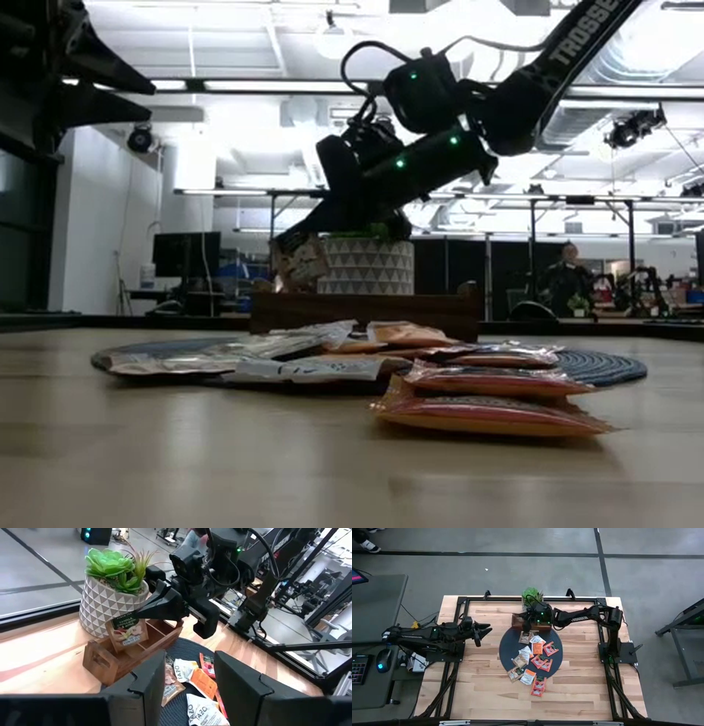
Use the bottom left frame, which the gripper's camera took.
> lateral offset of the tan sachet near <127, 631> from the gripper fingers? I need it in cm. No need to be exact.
Left by 10 cm.
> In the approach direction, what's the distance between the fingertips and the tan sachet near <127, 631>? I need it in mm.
203 mm.
